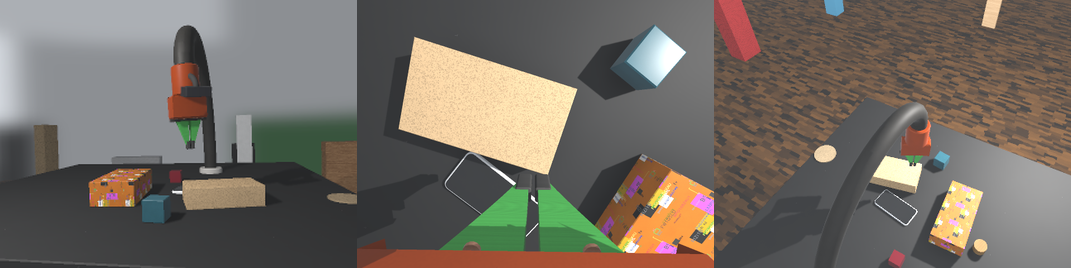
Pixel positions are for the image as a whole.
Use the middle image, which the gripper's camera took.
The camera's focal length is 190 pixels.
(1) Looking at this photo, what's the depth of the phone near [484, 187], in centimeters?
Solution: 26.5 cm
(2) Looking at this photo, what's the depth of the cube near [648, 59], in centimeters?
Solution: 19.3 cm
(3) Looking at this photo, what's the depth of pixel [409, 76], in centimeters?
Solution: 20.2 cm
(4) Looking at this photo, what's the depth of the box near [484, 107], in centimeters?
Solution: 20.5 cm
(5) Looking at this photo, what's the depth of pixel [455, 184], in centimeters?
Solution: 26.6 cm
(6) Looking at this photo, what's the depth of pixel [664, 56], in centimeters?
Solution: 19.1 cm
